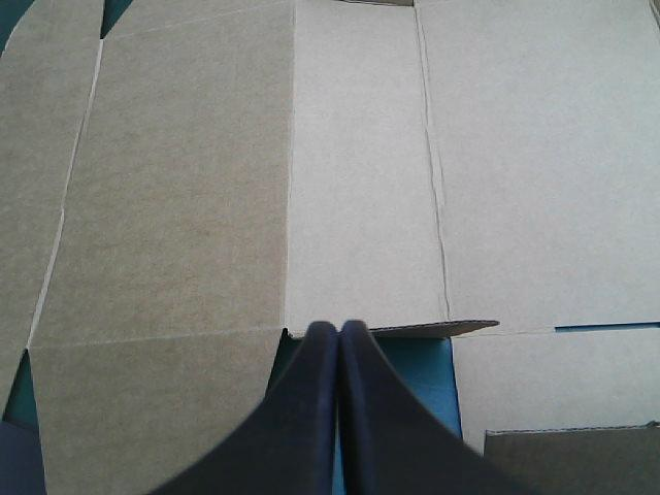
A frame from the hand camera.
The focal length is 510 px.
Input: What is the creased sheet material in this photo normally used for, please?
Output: It is cardboard, which is normally used for packing, storing or shipping things.
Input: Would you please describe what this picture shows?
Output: Unfolded pieces of brown and pale cardboard with crease lines lie over a blue-green surface, with dark gripper fingers reaching in from the bottom edge.
Input: Say whether the box at pixel column 361, row 155 is left of the gripper.
Output: no
Input: Camera distance of the box at pixel column 361, row 155?
Output: 36.8 cm
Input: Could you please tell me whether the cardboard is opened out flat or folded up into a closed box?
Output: The cardboard is opened out mostly flat.
